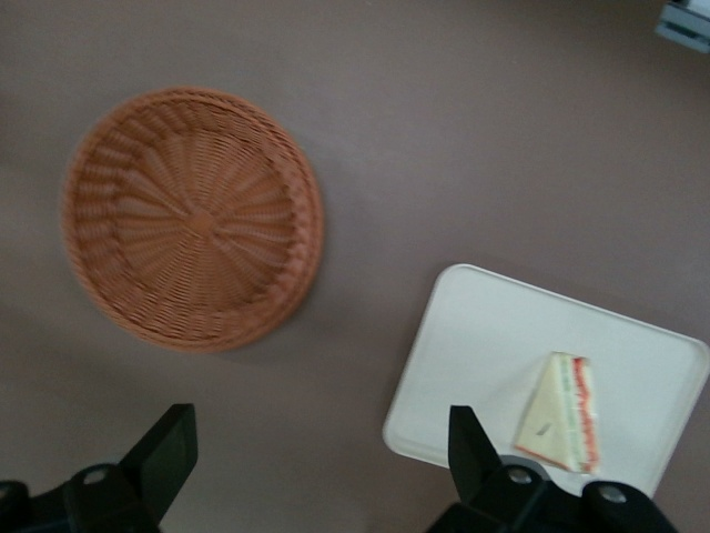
the spot at pixel x=446, y=355 depth ... 555 millimeters
the spot at pixel x=599, y=185 distance from viewpoint ... 530 millimeters
depth reading for the spot at pixel x=673, y=33 ... 503 millimeters
the spot at pixel x=13, y=230 camera distance ... 530 millimeters
the spot at pixel x=382, y=393 depth value ... 564 millimeters
the spot at pixel x=277, y=40 depth ... 502 millimeters
the spot at pixel x=277, y=40 → the spot at pixel x=599, y=185 length ... 427 millimeters
distance the spot at pixel x=673, y=33 to the spot at pixel x=446, y=355 ... 467 millimeters
